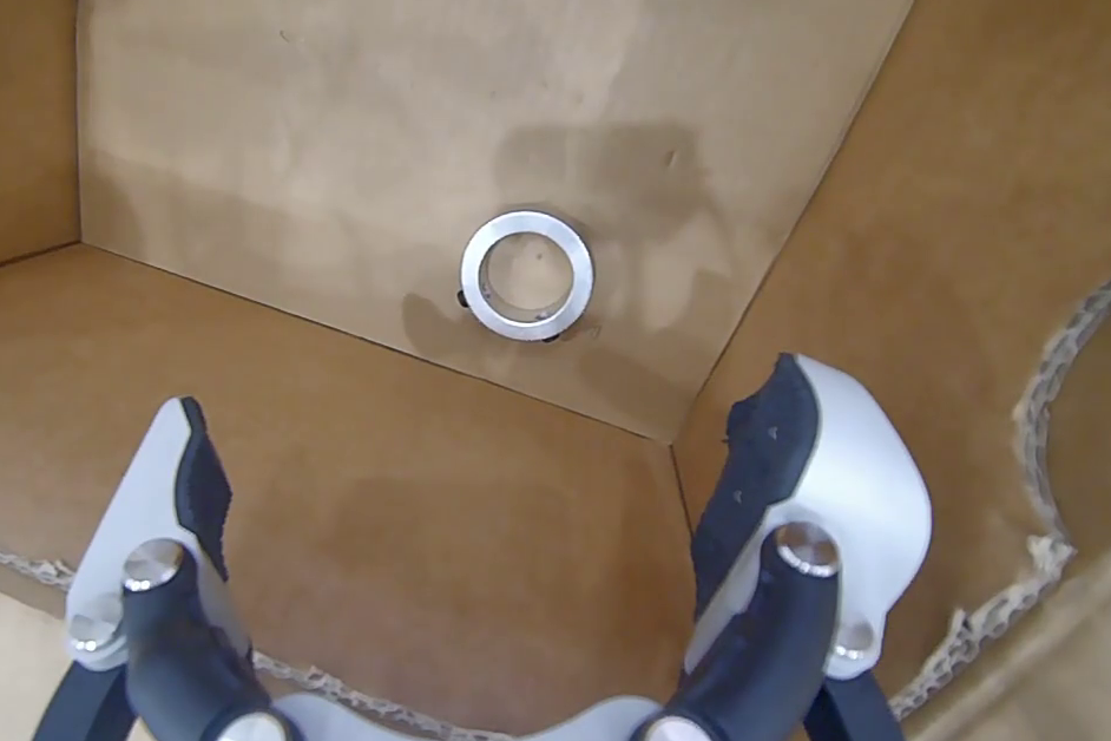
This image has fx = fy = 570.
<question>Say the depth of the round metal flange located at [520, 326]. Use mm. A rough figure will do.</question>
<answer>221 mm.</answer>
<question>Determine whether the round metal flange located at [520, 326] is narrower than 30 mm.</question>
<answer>No.</answer>
